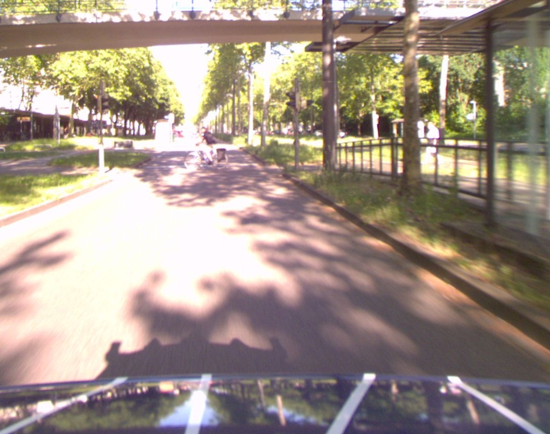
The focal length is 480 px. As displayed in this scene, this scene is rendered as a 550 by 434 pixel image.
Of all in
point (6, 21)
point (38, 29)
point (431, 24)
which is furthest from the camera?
point (431, 24)

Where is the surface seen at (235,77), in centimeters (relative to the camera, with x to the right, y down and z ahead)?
(-609, -1983, 6618)

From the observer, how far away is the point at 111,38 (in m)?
16.3

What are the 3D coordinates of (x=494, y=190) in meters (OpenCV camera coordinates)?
(2.25, -0.32, 5.52)

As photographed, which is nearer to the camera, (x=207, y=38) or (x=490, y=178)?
(x=490, y=178)

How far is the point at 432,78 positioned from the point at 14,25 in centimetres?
6283

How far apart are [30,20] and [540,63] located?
50.7ft

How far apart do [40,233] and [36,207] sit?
1758 mm

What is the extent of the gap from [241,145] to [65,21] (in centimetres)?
2607

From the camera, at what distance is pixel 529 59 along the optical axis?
4674 mm

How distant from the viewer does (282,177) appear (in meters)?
15.9

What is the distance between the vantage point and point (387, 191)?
10.4 m

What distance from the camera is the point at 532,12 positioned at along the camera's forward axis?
4494 millimetres

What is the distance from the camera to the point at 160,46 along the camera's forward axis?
17565 millimetres

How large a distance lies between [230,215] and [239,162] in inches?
550

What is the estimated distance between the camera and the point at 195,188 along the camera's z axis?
44.9 feet

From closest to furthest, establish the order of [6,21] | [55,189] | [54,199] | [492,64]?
[492,64] < [54,199] < [55,189] < [6,21]

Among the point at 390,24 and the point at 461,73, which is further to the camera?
the point at 461,73

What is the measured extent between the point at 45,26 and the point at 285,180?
378 inches

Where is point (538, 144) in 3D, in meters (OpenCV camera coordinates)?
(2.34, -0.70, 4.74)

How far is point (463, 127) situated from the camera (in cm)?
6531

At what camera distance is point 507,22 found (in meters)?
4.87

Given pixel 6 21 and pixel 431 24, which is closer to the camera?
pixel 6 21
